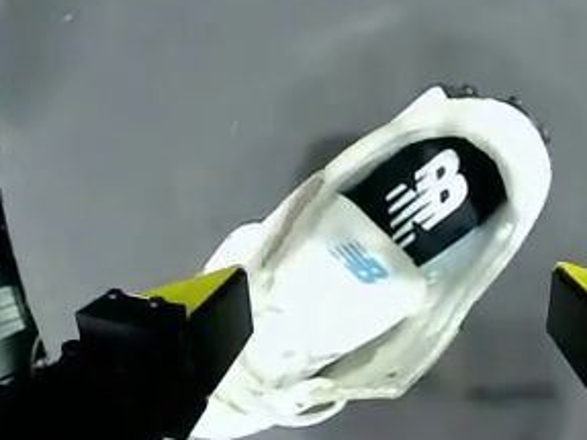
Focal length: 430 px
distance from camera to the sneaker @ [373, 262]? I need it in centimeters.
19.2 cm.
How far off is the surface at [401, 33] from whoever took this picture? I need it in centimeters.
25.0 cm.
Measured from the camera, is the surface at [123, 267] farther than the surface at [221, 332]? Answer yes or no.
Yes.
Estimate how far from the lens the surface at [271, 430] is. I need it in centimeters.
31.0 cm.
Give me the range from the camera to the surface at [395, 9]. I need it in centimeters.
24.9 cm.
